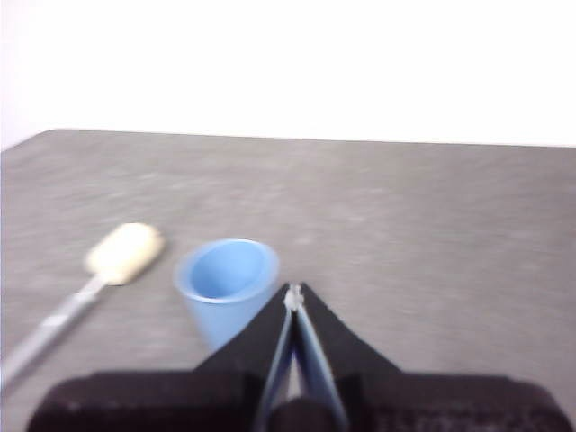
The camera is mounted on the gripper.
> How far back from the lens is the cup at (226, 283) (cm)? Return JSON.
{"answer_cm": 40.2}
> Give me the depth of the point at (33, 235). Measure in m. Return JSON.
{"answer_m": 0.614}
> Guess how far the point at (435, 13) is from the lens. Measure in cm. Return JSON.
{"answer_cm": 65.5}
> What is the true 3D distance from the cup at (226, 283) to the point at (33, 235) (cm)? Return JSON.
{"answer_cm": 39.1}
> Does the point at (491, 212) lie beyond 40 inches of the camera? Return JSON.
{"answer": false}
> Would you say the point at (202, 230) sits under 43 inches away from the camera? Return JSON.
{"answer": true}
